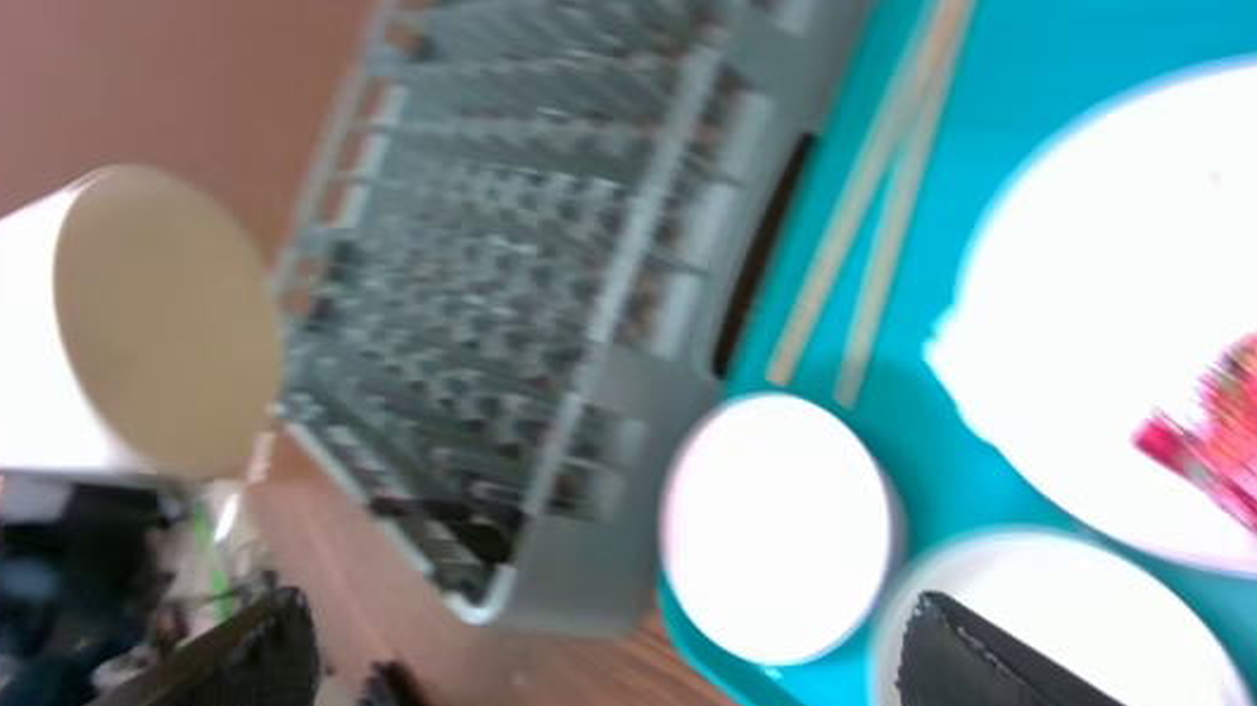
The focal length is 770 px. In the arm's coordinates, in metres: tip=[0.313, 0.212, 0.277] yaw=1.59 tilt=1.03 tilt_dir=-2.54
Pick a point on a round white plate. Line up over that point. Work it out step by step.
Round white plate: pixel (780, 517)
Where the gripper would land: (1108, 641)
Gap right in the picture ≈ -0.124 m
Gap up in the picture ≈ 0.055 m
Picture right, in the arm's axes = (cos(yaw), sin(yaw)) = (cos(1.59), sin(1.59)) = (-0.019, 1.000)
Picture up, in the arm's axes = (-sin(yaw), cos(yaw)) = (-1.000, -0.019)
Move = gap right × picture right + gap up × picture up = -0.124 × (-0.019, 1.000) + 0.055 × (-1.000, -0.019) = (-0.053, -0.125) m
New position = tip + move = (0.313, 0.212) + (-0.053, -0.125) = (0.260, 0.087) m
Distance to move = √((-0.053)² + (-0.125)²) = 0.136 m
Already lined up (within 0.02 m)? 0.136 ≥ 0.02, so no
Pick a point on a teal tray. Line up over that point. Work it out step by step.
Teal tray: pixel (1117, 5)
Where the gripper would land: (1108, 641)
Gap right in the picture ≈ 0.055 m
Gap up in the picture ≈ 0.272 m
Picture right, in the arm's axes = (cos(yaw), sin(yaw)) = (cos(1.59), sin(1.59)) = (-0.019, 1.000)
Picture up, in the arm's axes = (-sin(yaw), cos(yaw)) = (-1.000, -0.019)
Move = gap right × picture right + gap up × picture up = 0.055 × (-0.019, 1.000) + 0.272 × (-1.000, -0.019) = (-0.273, 0.050) m
New position = tip + move = (0.313, 0.212) + (-0.273, 0.050) = (0.040, 0.262) m
Distance to move = √((-0.273)² + 0.050²) = 0.278 m
Already lined up (within 0.02 m)? 0.278 ≥ 0.02, so no
